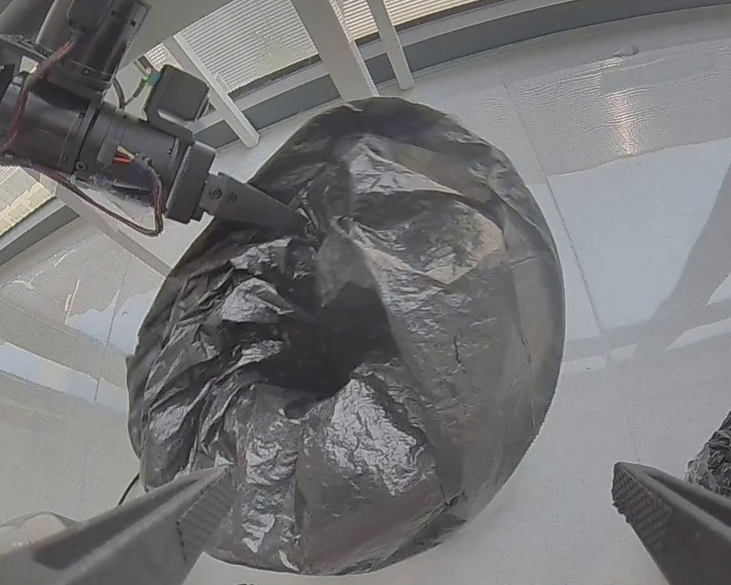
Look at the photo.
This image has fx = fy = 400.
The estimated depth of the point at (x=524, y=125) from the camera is 53.7 cm.
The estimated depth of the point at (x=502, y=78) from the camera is 60.0 cm.
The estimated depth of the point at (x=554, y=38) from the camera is 59.8 cm.
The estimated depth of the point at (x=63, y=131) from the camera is 20.0 cm.
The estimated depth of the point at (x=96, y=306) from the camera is 76.2 cm.
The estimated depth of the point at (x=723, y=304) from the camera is 32.1 cm.
